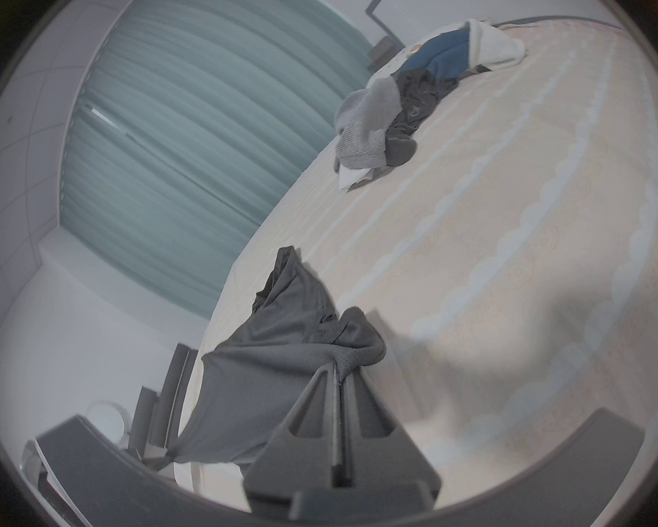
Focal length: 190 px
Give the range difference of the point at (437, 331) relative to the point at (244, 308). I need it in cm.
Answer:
-38.4
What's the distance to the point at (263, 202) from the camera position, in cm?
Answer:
149.5
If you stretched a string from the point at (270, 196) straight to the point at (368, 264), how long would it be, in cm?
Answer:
147.9
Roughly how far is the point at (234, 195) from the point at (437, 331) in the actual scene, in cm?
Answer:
167.9
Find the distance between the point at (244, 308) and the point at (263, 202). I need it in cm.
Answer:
121.9
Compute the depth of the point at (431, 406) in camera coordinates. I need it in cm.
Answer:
8.9
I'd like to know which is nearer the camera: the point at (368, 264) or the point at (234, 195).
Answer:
point at (368, 264)
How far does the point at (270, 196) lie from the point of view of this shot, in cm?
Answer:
147.3
